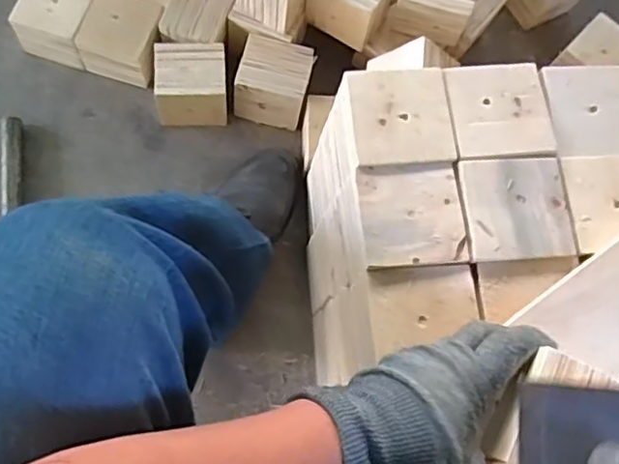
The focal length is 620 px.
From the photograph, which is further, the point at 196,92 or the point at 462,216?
the point at 196,92

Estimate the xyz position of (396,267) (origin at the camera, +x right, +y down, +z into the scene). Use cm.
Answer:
(7.2, 3.0, 52.4)

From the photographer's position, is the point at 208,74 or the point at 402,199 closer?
the point at 402,199

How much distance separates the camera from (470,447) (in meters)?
0.39

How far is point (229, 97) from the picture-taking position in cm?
85.6

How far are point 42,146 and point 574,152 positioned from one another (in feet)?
2.18

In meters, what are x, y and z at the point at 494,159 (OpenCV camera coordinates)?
(0.164, -0.064, 0.560)

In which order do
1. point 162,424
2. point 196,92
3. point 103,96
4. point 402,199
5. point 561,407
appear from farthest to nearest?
point 103,96
point 196,92
point 402,199
point 561,407
point 162,424

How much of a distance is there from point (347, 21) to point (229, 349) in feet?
1.50

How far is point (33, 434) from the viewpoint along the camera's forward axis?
28.0 centimetres

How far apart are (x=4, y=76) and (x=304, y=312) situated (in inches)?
22.17

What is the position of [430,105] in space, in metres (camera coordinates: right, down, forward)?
(0.110, -0.115, 0.571)

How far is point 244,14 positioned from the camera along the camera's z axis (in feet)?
2.75

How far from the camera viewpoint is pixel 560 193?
22.31 inches

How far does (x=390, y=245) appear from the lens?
52.9 centimetres

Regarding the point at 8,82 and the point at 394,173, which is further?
the point at 8,82

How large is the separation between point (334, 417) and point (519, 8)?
82.7cm

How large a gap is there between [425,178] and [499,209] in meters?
0.07

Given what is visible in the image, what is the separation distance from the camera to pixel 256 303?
32.10 inches

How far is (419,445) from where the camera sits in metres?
0.37

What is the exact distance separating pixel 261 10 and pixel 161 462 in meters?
0.67

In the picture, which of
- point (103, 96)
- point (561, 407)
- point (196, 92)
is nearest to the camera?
point (561, 407)

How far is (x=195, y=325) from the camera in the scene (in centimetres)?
39.8
